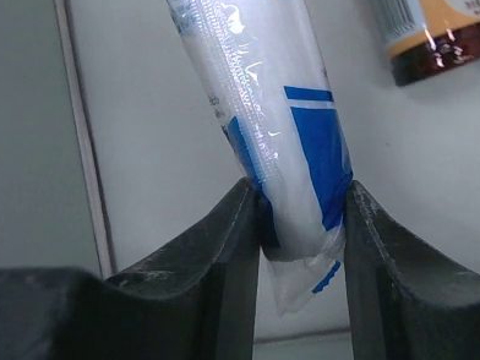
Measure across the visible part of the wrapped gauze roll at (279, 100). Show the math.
Physical size ~ 3.2 cm
Edges: (219, 123), (329, 82)
Apparent size = sqrt((329 - 219)**2 + (123 - 82)**2) = 117 px
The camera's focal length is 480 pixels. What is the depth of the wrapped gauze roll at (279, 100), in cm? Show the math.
Distance from the camera = focal length * physical size / apparent size = 480 * 3.2 / 117 = 13.1 cm
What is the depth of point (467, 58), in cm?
16.4
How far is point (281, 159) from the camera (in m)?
0.125
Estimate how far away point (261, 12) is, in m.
0.124
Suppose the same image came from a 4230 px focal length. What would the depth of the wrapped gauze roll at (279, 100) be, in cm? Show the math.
Distance from the camera = focal length * physical size / apparent size = 4230 * 3.2 / 117 = 115.7 cm
